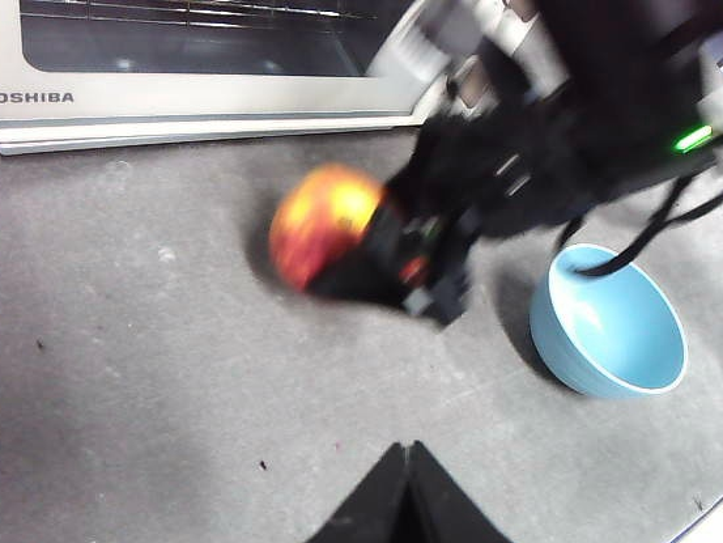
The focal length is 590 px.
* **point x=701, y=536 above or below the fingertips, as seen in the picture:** below
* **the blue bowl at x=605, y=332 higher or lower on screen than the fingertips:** higher
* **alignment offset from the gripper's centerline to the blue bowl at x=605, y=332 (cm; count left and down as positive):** -16, 11
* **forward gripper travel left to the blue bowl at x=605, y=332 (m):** 0.34
